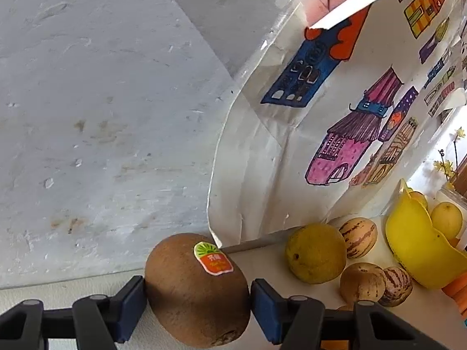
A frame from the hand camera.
If the yellow fruit @ (315,251) is dragged toward the brown kiwi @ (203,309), which side of the yellow fruit @ (315,251) leads, right or left?
=> left
If someone pokes the right side of the yellow fruit @ (315,251) from the camera's perspective, does it slide closer or farther with respect to the brown kiwi?
=> closer
If you set aside whichever of the yellow fruit @ (315,251) and the brown kiwi is farther from the camera, is the brown kiwi what remains?
=> yes
If a flash went off at the camera, which object would its light reach last, the brown kiwi or the yellow fruit @ (315,251)?
=> the yellow fruit
